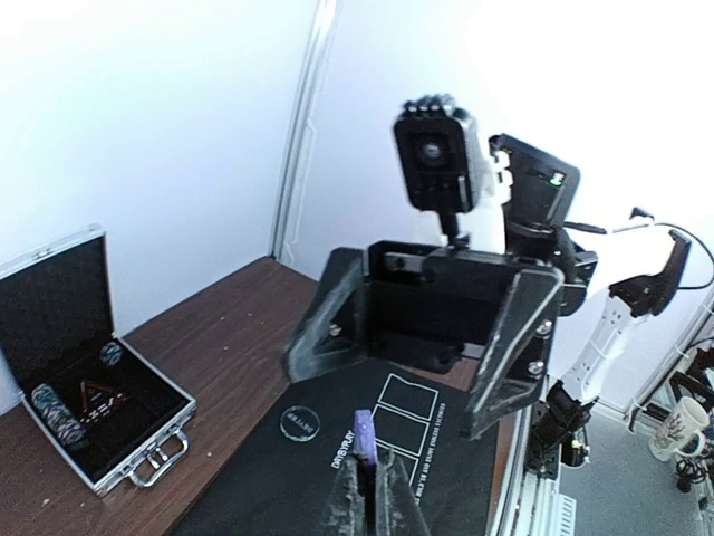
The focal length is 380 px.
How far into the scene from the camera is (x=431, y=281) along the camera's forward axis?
194 millimetres

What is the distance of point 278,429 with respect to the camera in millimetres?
528

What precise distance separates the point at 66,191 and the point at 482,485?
761mm

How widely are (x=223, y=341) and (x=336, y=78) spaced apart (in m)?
0.62

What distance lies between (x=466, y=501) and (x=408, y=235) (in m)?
0.56

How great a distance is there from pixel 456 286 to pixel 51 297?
518 mm

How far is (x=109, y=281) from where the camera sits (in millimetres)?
530

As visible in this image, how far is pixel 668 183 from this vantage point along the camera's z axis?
54.6cm

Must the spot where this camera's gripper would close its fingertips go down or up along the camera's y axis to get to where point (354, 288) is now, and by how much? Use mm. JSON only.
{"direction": "up", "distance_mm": 47}

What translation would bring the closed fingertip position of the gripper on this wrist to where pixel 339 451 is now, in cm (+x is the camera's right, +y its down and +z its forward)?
(-4.3, 20.7, 43.0)

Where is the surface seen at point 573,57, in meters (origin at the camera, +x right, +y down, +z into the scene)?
(0.386, -0.413, 0.546)

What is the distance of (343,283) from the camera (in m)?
0.18

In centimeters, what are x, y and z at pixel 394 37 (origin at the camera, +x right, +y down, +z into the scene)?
(5.6, -50.9, 68.0)

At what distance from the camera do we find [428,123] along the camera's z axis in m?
0.15

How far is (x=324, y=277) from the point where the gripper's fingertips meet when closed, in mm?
110

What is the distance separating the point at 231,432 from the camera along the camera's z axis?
0.50 metres

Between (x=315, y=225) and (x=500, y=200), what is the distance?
0.76 meters

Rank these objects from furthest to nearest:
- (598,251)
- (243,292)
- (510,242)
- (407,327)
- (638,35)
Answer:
(243,292)
(638,35)
(598,251)
(510,242)
(407,327)

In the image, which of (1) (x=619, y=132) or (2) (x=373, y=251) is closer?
(2) (x=373, y=251)

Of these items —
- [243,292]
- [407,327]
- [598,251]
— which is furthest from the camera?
[243,292]

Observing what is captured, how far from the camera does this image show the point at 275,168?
85.7 cm

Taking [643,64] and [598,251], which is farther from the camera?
[643,64]

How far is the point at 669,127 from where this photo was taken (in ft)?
1.67

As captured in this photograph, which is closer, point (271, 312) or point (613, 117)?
point (613, 117)

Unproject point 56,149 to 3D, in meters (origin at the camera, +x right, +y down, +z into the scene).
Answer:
(-0.413, -0.172, 0.359)

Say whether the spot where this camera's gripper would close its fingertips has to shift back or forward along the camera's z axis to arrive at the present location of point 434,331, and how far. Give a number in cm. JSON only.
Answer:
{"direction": "forward", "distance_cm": 11.2}

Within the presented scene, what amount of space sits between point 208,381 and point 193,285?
25.8cm
